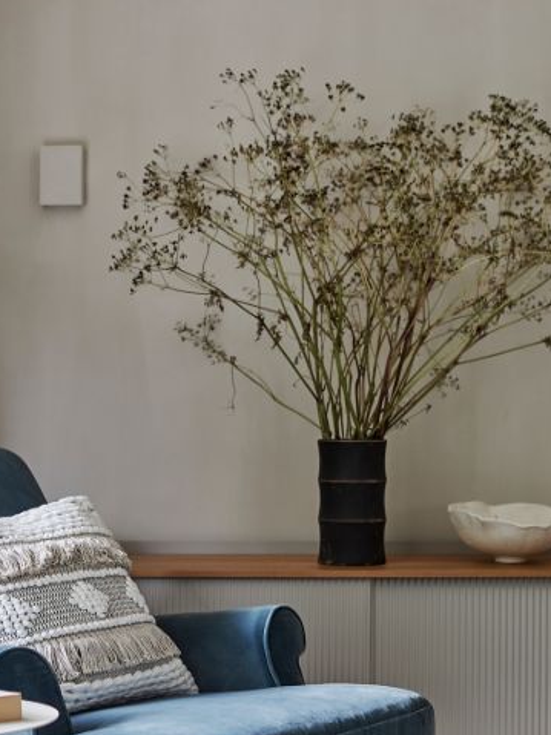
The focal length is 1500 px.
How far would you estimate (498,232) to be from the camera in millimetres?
3811

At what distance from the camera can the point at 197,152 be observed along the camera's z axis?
4128 millimetres

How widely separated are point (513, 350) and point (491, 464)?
0.32 metres

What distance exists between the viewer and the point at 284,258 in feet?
13.4

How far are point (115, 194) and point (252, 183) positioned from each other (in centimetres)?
40

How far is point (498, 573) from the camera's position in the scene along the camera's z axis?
362 centimetres

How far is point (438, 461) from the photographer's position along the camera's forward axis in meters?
4.12

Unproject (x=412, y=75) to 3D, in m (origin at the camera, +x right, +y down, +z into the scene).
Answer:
(0.37, -0.80, 4.14)

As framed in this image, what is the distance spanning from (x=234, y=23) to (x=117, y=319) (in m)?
0.88

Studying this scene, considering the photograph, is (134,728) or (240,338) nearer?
(134,728)

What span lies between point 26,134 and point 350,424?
4.02 feet

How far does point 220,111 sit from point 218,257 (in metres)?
0.40

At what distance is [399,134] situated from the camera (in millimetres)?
3892

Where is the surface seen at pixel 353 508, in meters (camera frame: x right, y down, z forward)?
(0.19, 0.35, 3.69)

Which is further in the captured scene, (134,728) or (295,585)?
(295,585)

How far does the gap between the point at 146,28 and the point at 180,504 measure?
1.32 metres

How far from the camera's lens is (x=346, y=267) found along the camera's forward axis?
3.69 meters

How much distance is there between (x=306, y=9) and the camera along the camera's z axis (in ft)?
13.6

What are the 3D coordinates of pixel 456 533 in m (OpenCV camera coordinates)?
(0.49, 0.45, 4.05)

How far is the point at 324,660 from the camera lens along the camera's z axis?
11.9ft
